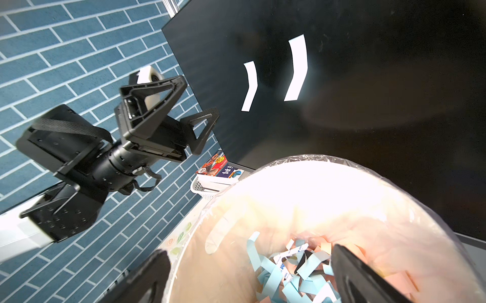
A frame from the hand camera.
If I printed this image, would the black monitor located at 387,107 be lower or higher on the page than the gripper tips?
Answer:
In the image, the black monitor located at 387,107 appears higher than the gripper tips.
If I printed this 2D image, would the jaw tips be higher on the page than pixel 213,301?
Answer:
Yes.
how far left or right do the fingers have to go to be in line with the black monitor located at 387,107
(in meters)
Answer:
Just about 0.157 meters right.
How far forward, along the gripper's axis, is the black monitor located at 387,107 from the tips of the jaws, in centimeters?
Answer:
13.1 centimeters in the pointing direction.
